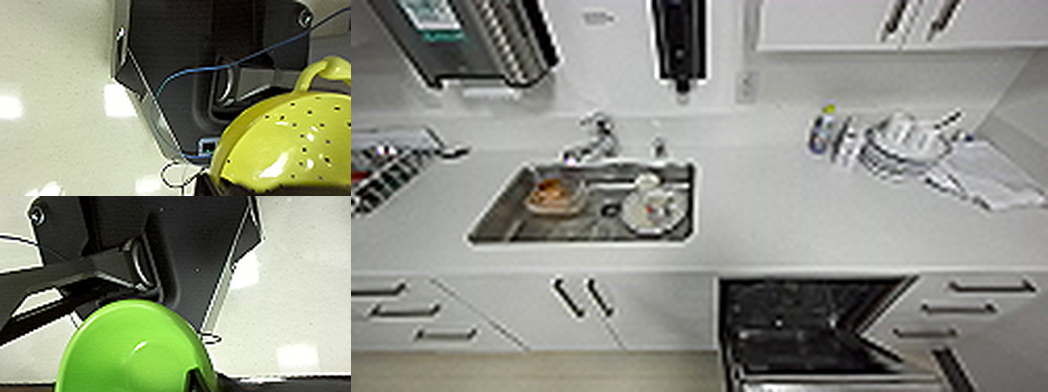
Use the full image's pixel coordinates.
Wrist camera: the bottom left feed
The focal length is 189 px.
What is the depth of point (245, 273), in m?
0.70
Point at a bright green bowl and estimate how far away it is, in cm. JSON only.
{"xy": [130, 353], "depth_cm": 19.3}
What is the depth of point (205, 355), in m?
0.16
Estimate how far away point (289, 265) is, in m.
0.65
